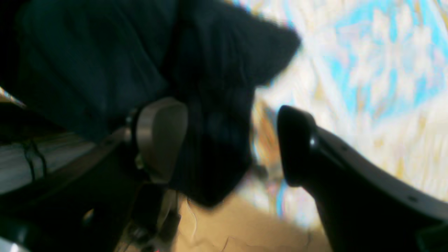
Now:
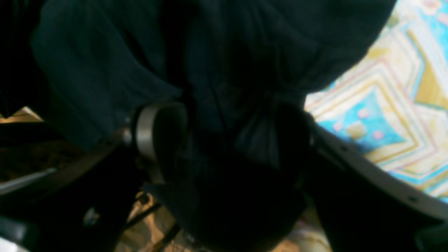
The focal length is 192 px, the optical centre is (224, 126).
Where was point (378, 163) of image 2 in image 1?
hidden
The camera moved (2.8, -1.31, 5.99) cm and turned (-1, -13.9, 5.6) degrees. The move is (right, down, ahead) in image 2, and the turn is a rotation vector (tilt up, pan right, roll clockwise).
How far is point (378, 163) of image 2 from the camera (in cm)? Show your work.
Same point in image 1: hidden, so can't triangulate
Estimated depth ≈ 9.7 cm
